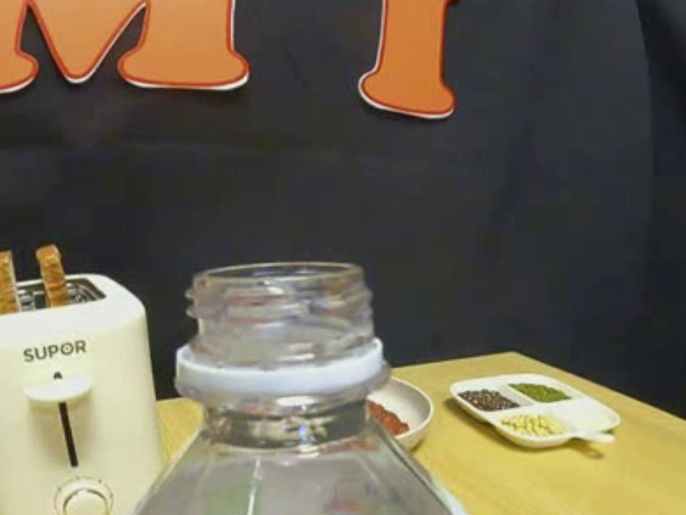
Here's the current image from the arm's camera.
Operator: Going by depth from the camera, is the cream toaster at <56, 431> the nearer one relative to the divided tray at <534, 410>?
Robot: Yes
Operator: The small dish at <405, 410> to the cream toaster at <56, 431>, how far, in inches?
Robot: It's about 11.8 inches.
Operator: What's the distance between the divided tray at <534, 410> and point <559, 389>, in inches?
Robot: It's about 3.7 inches.
